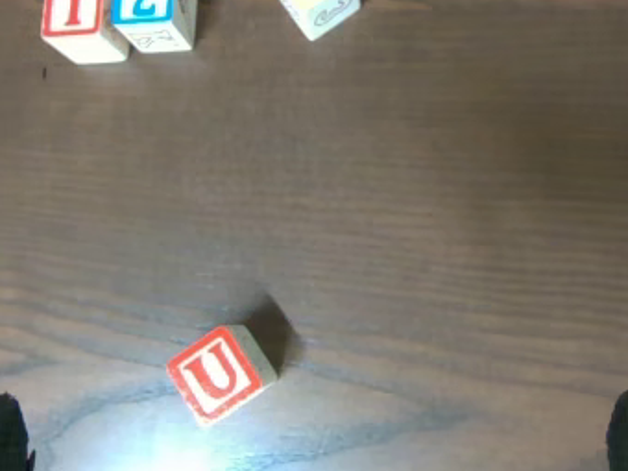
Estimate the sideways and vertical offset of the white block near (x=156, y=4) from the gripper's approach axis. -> You'd move 7.0 centimetres to the left and 4.8 centimetres up.
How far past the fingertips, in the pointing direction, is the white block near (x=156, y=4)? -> The white block near (x=156, y=4): 21.3 centimetres.
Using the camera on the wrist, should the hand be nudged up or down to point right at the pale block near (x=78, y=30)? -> Up, as the camera sees it.
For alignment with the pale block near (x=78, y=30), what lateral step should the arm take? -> Around 10.7 centimetres to the left.
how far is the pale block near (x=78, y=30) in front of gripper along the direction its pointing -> The pale block near (x=78, y=30): 21.4 centimetres.
